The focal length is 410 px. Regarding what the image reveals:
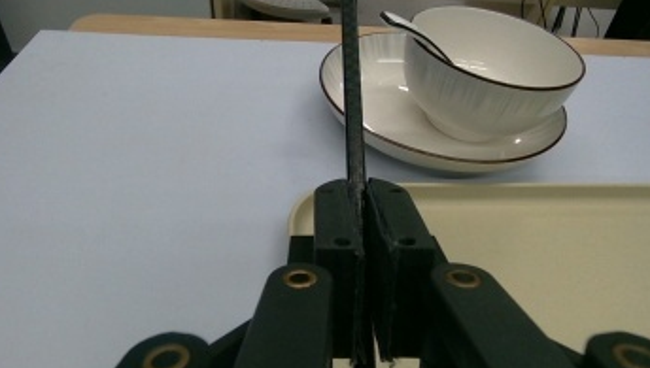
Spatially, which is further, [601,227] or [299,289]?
[601,227]

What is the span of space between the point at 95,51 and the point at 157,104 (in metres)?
0.106

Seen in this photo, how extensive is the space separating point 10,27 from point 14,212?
4.565 ft

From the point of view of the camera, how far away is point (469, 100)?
9.70 inches

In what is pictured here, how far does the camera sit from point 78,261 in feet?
0.663

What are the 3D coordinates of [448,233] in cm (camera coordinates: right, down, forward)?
(7.1, 2.8, 23.8)

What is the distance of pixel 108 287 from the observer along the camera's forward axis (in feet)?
0.635

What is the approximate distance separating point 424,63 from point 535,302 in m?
0.150

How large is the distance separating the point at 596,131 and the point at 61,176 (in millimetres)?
396

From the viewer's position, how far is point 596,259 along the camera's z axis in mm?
235

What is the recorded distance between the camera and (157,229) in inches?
8.75

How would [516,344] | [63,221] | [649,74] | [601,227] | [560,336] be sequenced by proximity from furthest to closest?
[649,74], [601,227], [63,221], [560,336], [516,344]

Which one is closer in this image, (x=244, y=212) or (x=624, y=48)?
(x=244, y=212)

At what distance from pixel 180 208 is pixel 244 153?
0.201 ft

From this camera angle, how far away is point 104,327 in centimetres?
17.9

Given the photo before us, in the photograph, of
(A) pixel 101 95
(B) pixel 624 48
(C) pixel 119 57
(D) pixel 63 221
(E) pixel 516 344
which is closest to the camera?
(E) pixel 516 344

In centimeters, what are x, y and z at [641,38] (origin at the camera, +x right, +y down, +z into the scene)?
(89.6, -41.2, 118.1)

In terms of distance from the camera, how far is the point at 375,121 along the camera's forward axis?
305 millimetres

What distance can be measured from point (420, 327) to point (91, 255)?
18.9 centimetres

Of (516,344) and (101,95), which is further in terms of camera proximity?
(101,95)

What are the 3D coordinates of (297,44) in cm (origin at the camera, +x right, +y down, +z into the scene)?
(-2.7, -13.7, 40.5)

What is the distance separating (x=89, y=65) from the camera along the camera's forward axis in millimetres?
340

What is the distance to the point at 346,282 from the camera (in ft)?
0.252
